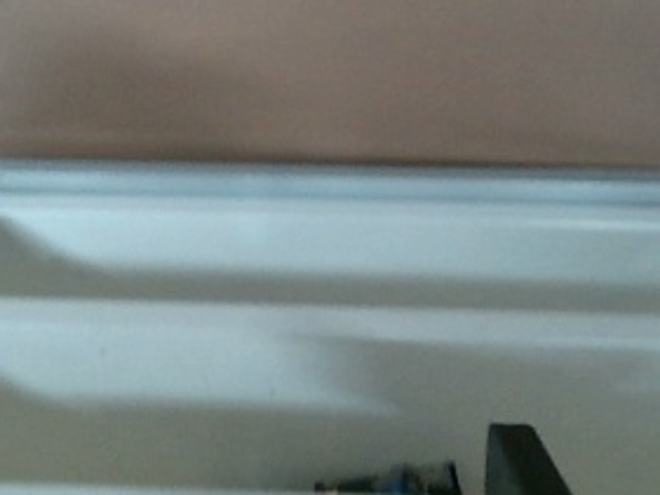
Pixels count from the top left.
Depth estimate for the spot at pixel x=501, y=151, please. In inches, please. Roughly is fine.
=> The spot at pixel x=501, y=151 lies at roughly 12 inches from the camera.
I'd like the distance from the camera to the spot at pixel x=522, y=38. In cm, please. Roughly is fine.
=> From where the picture was taken, the spot at pixel x=522, y=38 is about 29 centimeters away.
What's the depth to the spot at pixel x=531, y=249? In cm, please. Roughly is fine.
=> Seen from the camera, the spot at pixel x=531, y=249 lies at a depth of 31 centimeters.
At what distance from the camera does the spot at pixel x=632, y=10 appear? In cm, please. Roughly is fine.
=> In camera coordinates, the spot at pixel x=632, y=10 has a depth of 28 centimeters.
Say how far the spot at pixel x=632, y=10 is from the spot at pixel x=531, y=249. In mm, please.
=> The spot at pixel x=531, y=249 lies at a distance from the spot at pixel x=632, y=10 of about 83 millimeters.
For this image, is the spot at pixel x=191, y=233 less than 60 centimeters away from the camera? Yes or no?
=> yes
